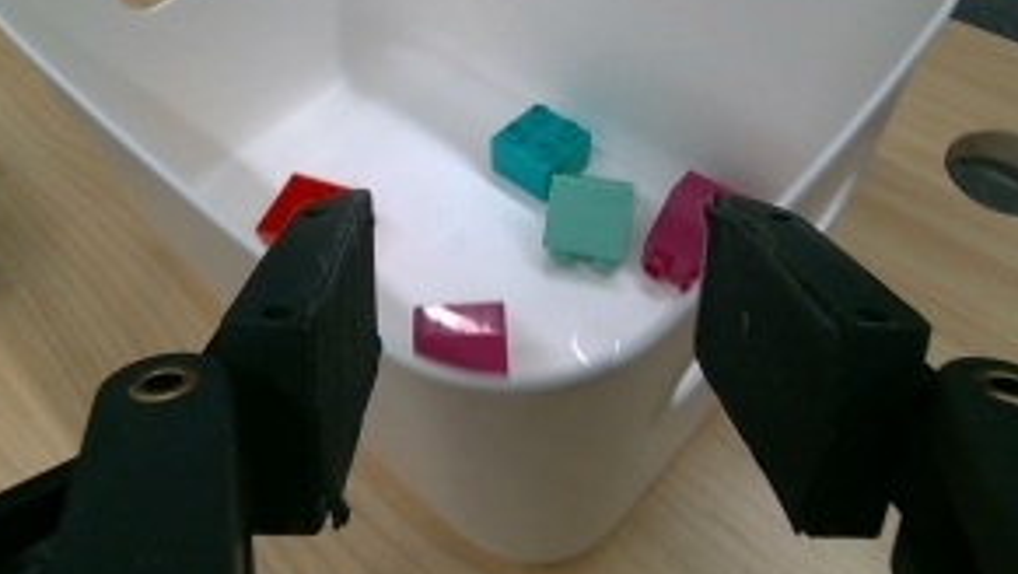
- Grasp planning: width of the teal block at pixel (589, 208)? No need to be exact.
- 3 cm
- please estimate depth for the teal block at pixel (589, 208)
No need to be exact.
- 30 cm
